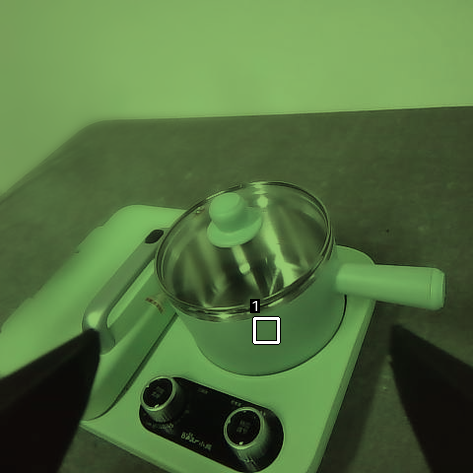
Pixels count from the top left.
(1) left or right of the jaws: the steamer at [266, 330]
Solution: right
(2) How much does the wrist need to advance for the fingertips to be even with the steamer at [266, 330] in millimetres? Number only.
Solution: 191
